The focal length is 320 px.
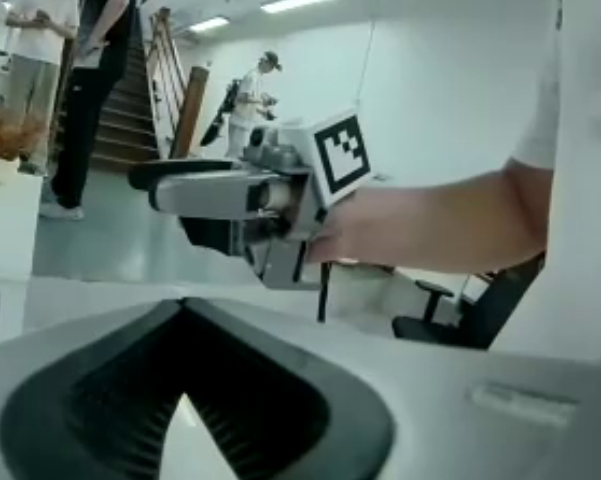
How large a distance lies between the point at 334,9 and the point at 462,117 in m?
1.897

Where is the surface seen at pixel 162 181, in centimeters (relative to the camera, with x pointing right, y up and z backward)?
(-9.0, 3.7, -20.1)

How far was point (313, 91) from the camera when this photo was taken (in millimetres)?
3399

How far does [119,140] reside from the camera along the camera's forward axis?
10.091ft

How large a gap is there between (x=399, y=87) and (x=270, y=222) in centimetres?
293.5

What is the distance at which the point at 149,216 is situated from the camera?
228.7 cm

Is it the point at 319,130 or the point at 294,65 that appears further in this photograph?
the point at 294,65

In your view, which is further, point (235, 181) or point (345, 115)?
point (345, 115)

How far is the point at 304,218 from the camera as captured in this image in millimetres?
260

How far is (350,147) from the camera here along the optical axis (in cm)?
26.8

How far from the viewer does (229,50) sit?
4.500 metres

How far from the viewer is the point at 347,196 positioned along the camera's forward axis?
292 millimetres

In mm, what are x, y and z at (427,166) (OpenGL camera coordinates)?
(1015, 528, -2639)

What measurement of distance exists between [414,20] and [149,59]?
3.457m

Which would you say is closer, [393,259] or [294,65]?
[393,259]

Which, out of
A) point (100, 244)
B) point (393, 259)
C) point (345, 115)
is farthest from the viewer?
point (100, 244)

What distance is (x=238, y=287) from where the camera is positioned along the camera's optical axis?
5.929 feet

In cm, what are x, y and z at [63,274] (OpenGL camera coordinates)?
(-98.7, -21.0, -118.3)

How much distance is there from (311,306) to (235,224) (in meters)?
2.046

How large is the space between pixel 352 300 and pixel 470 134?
1.463 metres

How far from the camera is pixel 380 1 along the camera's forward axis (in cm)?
276.7

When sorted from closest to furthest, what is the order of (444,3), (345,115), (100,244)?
(345,115)
(100,244)
(444,3)

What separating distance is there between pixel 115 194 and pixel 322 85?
7.931ft
